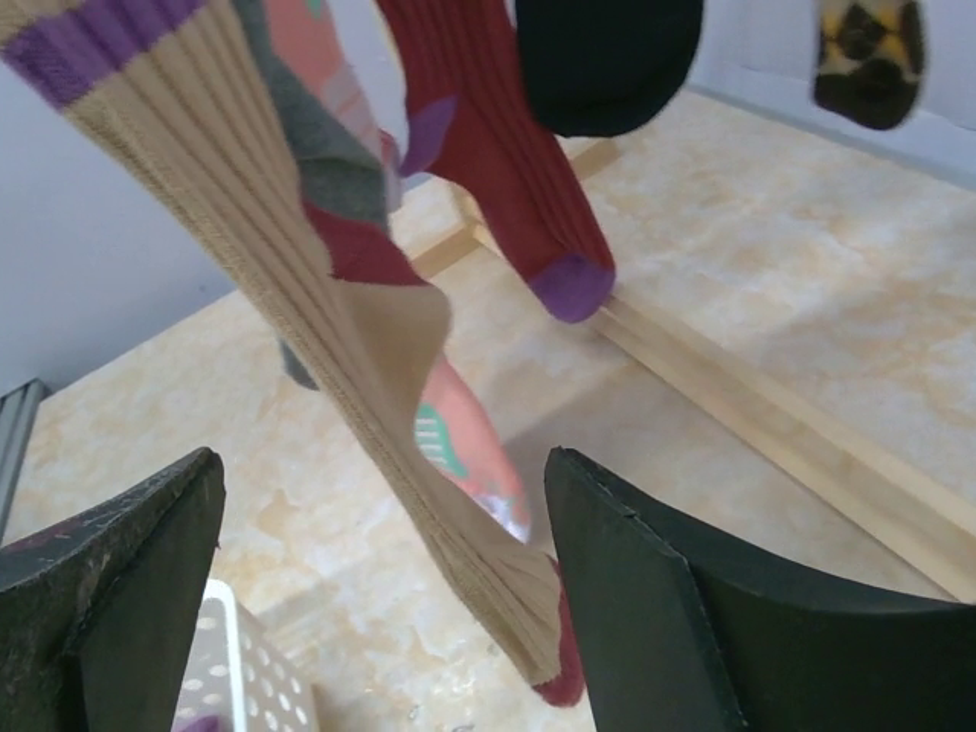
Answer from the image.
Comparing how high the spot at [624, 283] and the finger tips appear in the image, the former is higher.
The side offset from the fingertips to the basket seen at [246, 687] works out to 2.3 in left.
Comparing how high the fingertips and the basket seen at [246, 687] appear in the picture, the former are higher.
